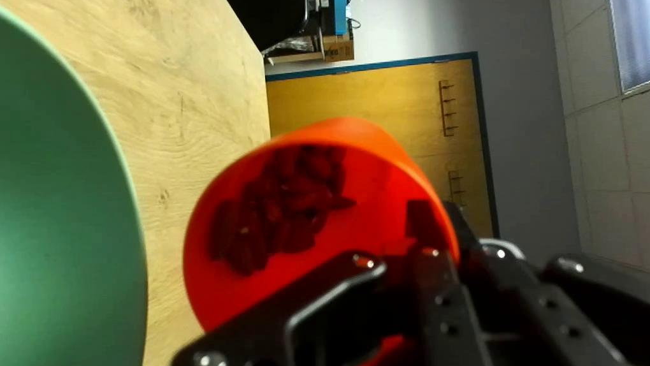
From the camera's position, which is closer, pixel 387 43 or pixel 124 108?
pixel 124 108

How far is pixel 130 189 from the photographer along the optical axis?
0.177m

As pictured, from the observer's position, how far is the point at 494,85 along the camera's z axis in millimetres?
3851

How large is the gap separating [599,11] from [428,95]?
1.313 m

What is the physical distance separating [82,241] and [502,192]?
3.953 metres

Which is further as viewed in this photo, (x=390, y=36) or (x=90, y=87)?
(x=390, y=36)

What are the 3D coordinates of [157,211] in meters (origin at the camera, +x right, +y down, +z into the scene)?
(-0.126, 0.021, 0.356)

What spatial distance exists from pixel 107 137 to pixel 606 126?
379.0 cm

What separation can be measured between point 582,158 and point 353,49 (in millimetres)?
1985

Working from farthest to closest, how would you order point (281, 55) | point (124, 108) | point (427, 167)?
1. point (427, 167)
2. point (281, 55)
3. point (124, 108)

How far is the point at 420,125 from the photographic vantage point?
3.668 m

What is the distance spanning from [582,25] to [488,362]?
4090 mm

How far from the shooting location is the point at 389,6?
3894 mm

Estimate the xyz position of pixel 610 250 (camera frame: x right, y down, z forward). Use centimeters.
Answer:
(211.6, 50.3, 339.5)

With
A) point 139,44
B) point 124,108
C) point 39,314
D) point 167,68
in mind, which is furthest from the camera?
point 167,68

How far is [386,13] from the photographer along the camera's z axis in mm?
3889

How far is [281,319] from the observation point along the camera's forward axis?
0.320ft

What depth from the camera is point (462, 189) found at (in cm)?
366.2

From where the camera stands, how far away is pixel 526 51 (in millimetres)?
3871

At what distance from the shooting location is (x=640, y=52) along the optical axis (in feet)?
9.455

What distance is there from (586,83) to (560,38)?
523 millimetres

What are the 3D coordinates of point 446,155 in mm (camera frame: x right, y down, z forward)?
(960, -219, 3668)

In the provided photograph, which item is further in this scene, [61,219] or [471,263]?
[61,219]
